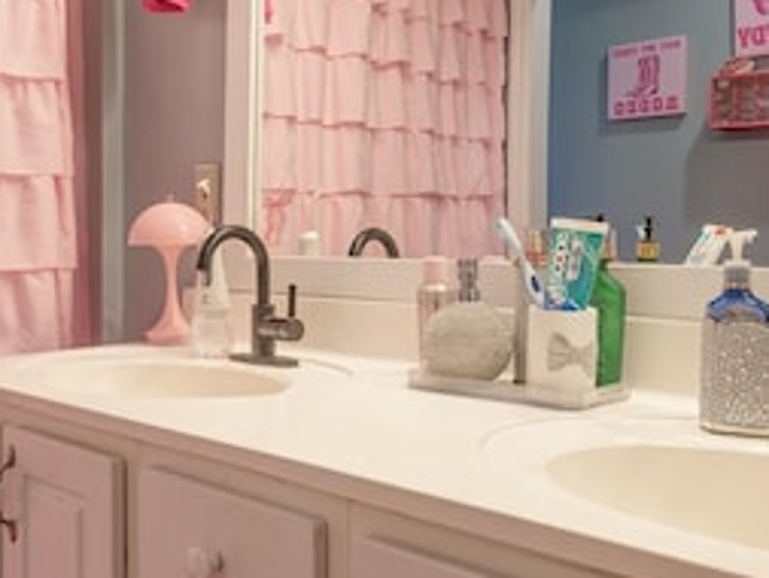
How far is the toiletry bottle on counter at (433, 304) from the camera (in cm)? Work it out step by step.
Endpoints: (443, 259), (428, 373)
Physical size ≈ 15.8 cm
Size in pixels = √((443 − 428)² + (373 − 259)²) = 115 px
Focal length ≈ 920 px
Distance = focal length × physical size ÷ size in pixels = 920 × 15.8 ÷ 115 = 126.4 cm
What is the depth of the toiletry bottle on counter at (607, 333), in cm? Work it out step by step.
Endpoints: (603, 263), (602, 388)
Physical size ≈ 15.0 cm
Size in pixels = √((603 − 602)² + (388 − 263)²) = 125 px
Distance = focal length × physical size ÷ size in pixels = 920 × 15.0 ÷ 125 = 110.4 cm
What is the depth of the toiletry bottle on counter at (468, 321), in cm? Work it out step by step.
Endpoints: (468, 259), (468, 382)
Physical size ≈ 15.3 cm
Size in pixels = 382 − 259 = 123 px
Distance = focal length × physical size ÷ size in pixels = 920 × 15.3 ÷ 123 = 114.4 cm
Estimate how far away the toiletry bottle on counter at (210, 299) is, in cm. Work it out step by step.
Endpoints: (217, 254), (216, 357)
Physical size ≈ 16.9 cm
Size in pixels = √((217 − 216)² + (357 − 254)²) = 103 px
Distance = focal length × physical size ÷ size in pixels = 920 × 16.9 ÷ 103 = 151.0 cm
